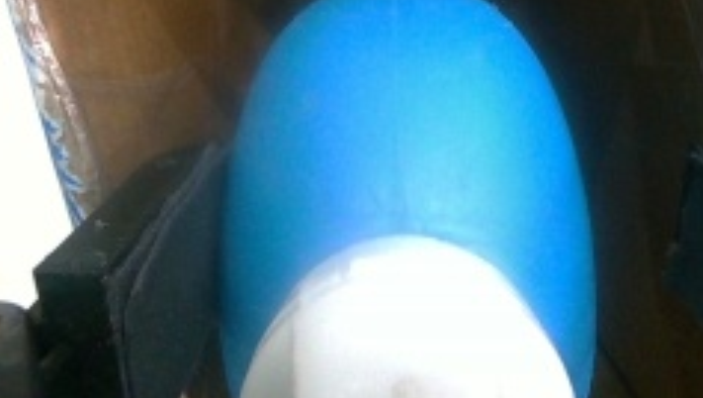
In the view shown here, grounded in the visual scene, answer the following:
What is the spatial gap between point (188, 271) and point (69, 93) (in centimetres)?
2.8

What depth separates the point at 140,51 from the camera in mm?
106

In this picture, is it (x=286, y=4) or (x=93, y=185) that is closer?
(x=93, y=185)

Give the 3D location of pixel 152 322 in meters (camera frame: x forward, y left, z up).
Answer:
(0.072, 0.021, -0.013)

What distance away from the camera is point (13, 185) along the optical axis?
0.266 m

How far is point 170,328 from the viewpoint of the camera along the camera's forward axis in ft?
0.252

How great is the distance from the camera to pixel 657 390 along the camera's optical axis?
0.514 feet

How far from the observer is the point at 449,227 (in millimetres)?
75

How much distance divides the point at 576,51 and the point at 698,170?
10.1 cm

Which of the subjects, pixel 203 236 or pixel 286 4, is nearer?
pixel 203 236

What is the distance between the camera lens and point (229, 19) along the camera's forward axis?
0.156 meters

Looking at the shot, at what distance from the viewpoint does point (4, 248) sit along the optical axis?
0.273 metres

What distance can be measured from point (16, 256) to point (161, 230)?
0.760 feet

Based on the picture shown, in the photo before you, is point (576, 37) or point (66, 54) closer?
point (66, 54)

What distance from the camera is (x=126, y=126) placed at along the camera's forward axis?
0.085m

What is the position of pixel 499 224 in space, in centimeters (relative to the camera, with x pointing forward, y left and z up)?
(7.7, -1.8, -0.3)

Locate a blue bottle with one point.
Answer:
(404, 182)
